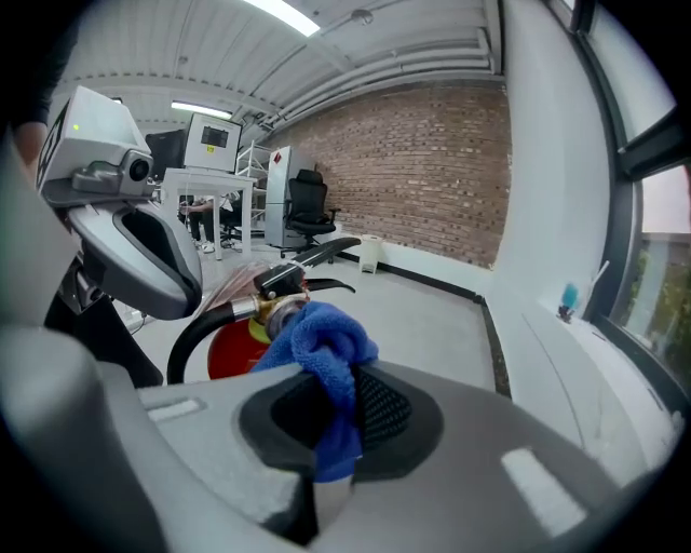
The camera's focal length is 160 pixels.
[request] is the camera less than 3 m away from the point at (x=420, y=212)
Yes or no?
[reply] Yes
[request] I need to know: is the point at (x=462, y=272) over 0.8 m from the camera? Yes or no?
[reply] Yes
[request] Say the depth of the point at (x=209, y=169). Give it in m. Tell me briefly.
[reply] That's 0.84 m.
